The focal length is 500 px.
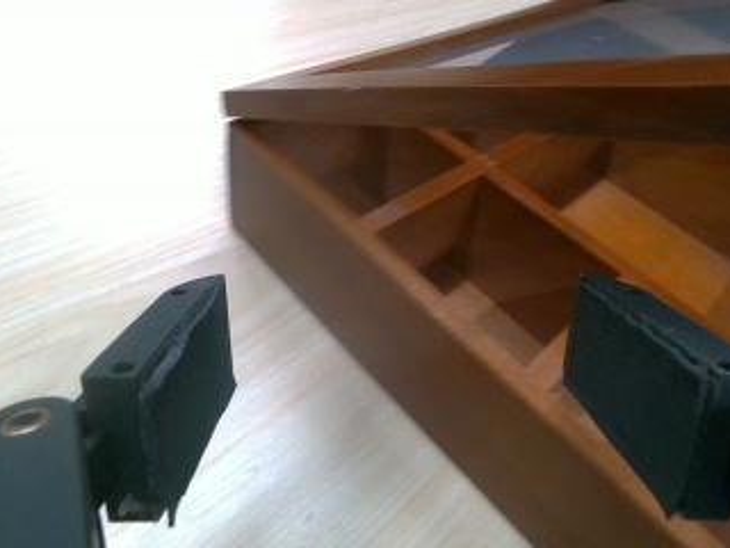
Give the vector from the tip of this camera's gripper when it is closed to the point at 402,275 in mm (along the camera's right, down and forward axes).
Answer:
(4, -7, 26)

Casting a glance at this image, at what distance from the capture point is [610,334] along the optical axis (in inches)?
3.35

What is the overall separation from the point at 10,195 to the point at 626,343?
0.23m

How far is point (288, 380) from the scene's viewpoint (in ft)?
0.56

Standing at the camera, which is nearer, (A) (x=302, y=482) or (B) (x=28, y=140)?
(A) (x=302, y=482)

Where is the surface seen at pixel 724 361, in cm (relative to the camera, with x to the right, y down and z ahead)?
(4.8, 1.2, 6.7)

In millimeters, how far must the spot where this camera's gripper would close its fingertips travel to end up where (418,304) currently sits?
25

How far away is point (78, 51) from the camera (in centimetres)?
27.6

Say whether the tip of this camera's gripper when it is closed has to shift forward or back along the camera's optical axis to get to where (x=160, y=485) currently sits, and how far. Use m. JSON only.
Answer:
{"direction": "back", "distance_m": 0.048}

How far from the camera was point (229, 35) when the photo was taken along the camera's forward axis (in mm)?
318

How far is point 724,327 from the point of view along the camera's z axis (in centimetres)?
22.0

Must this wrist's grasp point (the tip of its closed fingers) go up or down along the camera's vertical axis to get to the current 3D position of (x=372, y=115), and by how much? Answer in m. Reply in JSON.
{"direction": "up", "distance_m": 0.048}

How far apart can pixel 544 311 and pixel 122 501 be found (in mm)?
158

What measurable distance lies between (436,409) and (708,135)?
0.10 meters

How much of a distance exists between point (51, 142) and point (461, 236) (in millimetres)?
191

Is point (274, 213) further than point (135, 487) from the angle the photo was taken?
Yes

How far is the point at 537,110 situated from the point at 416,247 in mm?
90

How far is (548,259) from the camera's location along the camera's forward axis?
17.5 cm

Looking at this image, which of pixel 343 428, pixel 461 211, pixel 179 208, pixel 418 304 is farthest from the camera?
pixel 179 208

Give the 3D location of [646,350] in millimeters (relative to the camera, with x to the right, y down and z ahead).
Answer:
(43, 12, 76)

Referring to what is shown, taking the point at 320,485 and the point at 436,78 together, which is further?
the point at 320,485

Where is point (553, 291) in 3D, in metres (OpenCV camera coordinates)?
(0.068, 0.006, 0.180)

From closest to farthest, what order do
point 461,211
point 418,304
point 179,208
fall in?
point 418,304, point 461,211, point 179,208

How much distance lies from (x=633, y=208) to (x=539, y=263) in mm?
124

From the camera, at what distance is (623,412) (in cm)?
8.2

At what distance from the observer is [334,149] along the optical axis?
0.20 m

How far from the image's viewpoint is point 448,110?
0.356 feet
